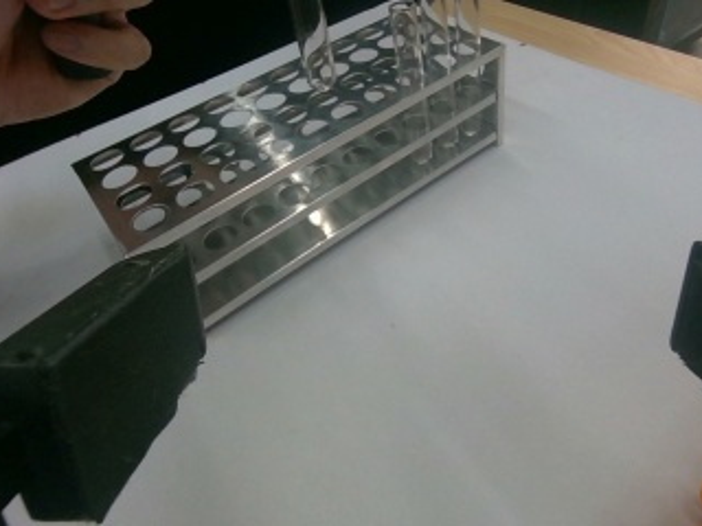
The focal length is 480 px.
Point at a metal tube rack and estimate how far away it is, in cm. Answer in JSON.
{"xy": [262, 174], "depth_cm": 23.8}
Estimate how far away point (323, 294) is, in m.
0.274
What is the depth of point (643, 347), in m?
0.226
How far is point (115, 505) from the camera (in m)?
0.210
